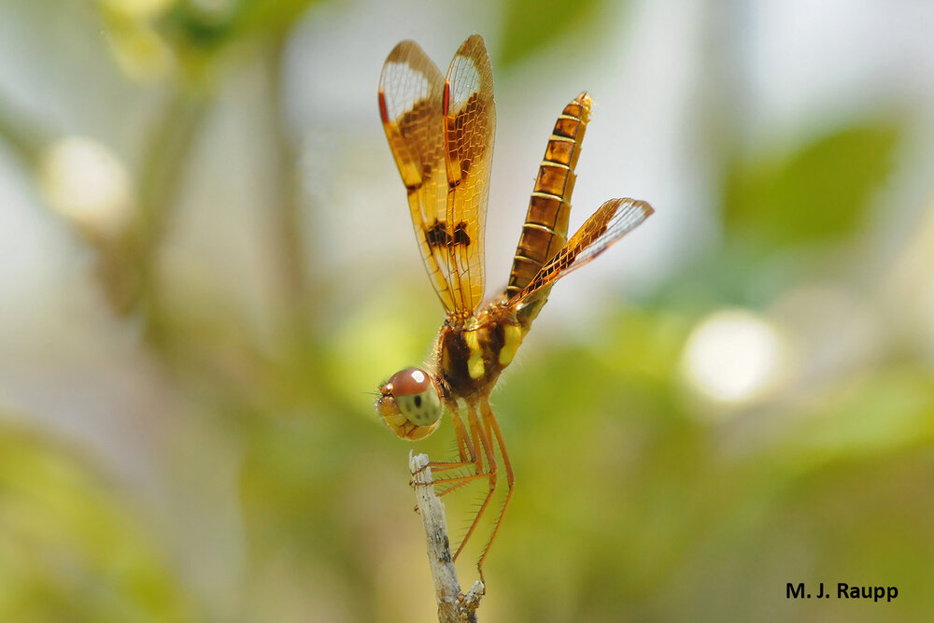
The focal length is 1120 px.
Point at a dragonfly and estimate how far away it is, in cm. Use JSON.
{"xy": [454, 251], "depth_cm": 7.1}
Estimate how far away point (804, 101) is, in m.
0.095
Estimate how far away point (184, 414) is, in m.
0.095
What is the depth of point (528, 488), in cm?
8.5
